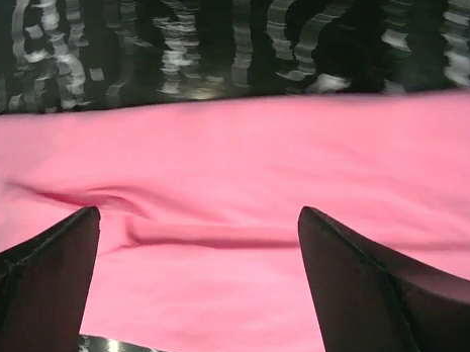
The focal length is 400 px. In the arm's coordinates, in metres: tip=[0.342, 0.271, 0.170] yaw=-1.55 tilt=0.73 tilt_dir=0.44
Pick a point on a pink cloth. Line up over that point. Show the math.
Pink cloth: at (199, 186)
Where the gripper would land: (271, 149)
Offset right in the image ~ -0.057 m
Offset up in the image ~ -0.033 m
Image right, in the arm's axes = (cos(yaw), sin(yaw)) = (cos(-1.55), sin(-1.55)) = (0.021, -1.000)
Image up, in the arm's axes = (-sin(yaw), cos(yaw)) = (1.000, 0.021)
Move = offset right * image right + offset up * image up = -0.057 * (0.021, -1.000) + (-0.033) * (1.000, 0.021) = (-0.034, 0.056) m
New position = tip + move = (0.342, 0.271) + (-0.034, 0.056) = (0.308, 0.327) m
Distance to move = sqrt((-0.034)**2 + 0.056**2) = 0.066 m
Lined up already (within 0.02 m)? 0.066 >= 0.02, so no
